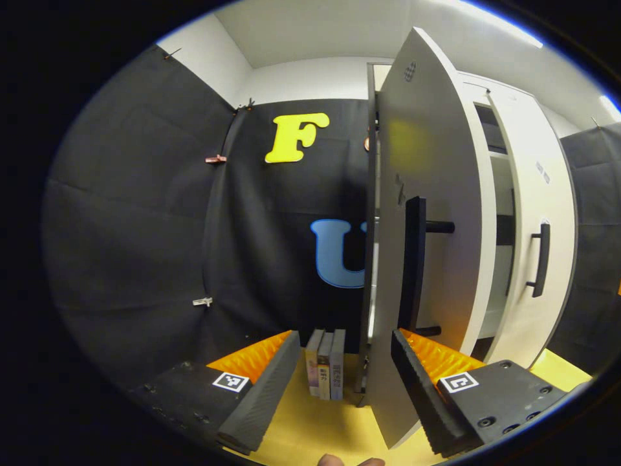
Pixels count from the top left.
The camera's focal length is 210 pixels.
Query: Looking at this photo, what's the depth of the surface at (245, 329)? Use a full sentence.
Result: As far as I can tell, the surface at (245, 329) is 89.9 cm from the camera.
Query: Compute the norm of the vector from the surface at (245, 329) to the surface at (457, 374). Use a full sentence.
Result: The surface at (245, 329) and the surface at (457, 374) sit about 104.3 cm from each other.
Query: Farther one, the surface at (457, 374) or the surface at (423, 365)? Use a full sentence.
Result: Depth comparison of the surface at (457, 374) and the surface at (423, 365): the farther is the surface at (423, 365).
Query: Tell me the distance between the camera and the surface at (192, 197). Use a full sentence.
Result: The z-distance from the camera to the surface at (192, 197) is 80.0 cm.
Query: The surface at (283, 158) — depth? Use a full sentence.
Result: As far as I can tell, the surface at (283, 158) is 94.5 cm from the camera.
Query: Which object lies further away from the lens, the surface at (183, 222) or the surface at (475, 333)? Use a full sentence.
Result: Of the pair the surface at (183, 222) and the surface at (475, 333), the one farther out is the surface at (183, 222).
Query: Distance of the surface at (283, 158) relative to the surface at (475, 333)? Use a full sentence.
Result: The estimated distance from the surface at (283, 158) to the surface at (475, 333) is 101.2 cm.
